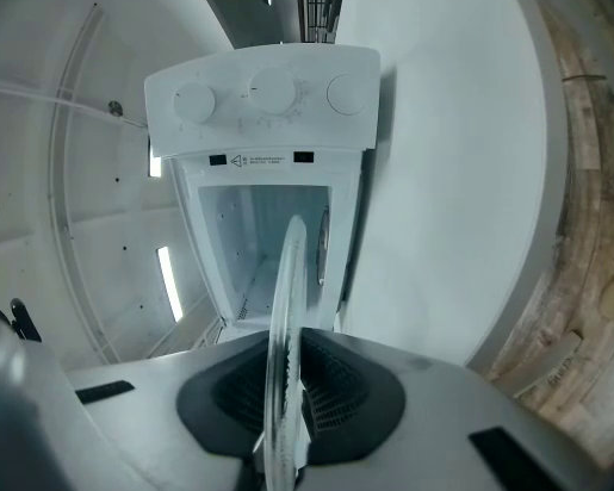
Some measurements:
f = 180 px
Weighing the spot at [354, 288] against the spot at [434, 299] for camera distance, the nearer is the spot at [434, 299].
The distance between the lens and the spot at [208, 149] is 15 cm.
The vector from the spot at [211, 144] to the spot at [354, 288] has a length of 28 cm.
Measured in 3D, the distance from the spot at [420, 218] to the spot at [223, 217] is 33 cm.
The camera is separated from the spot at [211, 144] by 15 cm.
